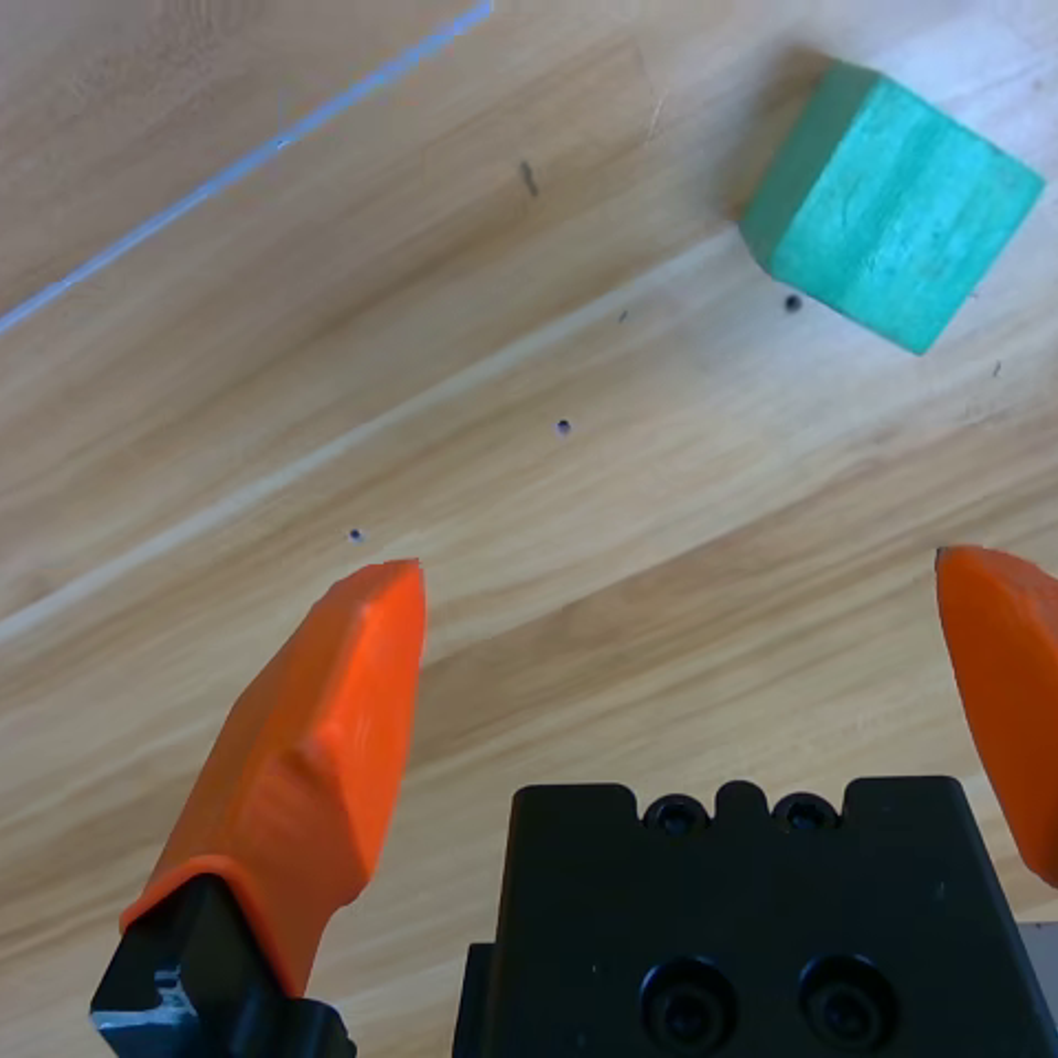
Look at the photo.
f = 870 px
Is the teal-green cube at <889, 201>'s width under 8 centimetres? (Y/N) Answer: Y.
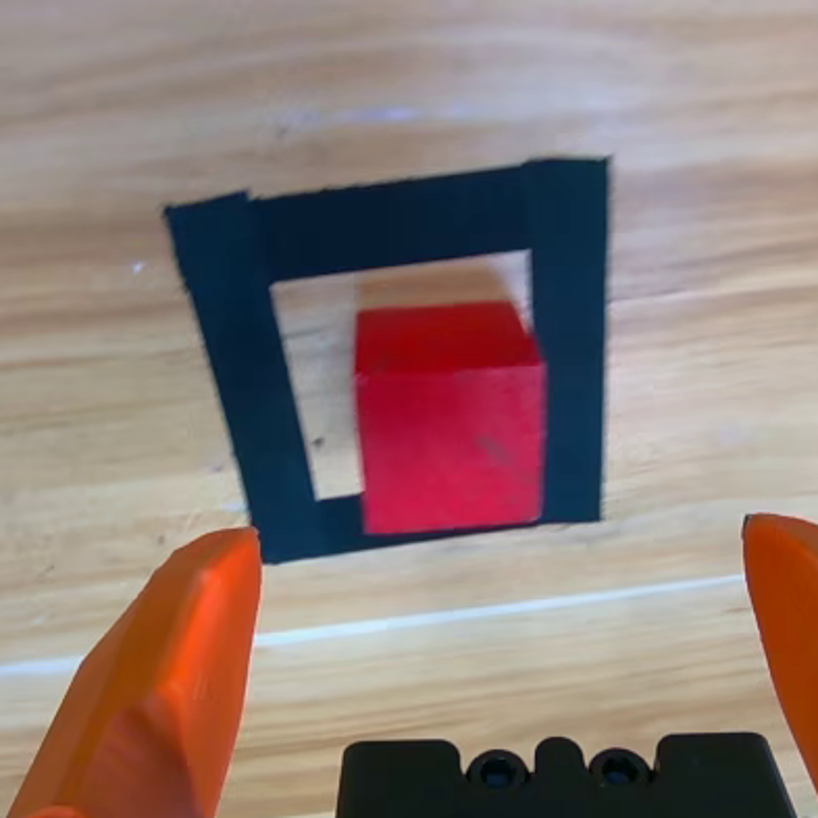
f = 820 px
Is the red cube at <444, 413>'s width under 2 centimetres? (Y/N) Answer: N.
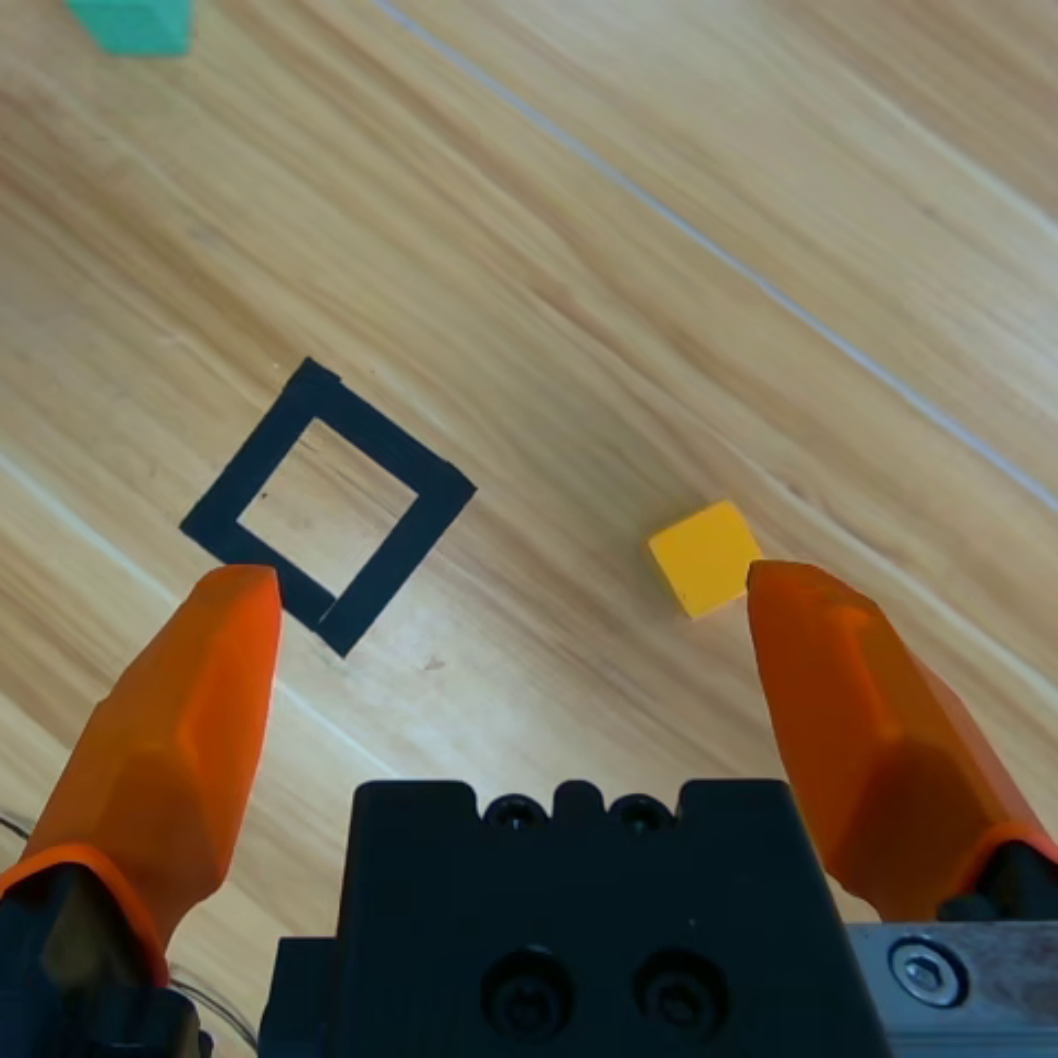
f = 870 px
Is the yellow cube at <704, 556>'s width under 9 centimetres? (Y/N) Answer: Y.
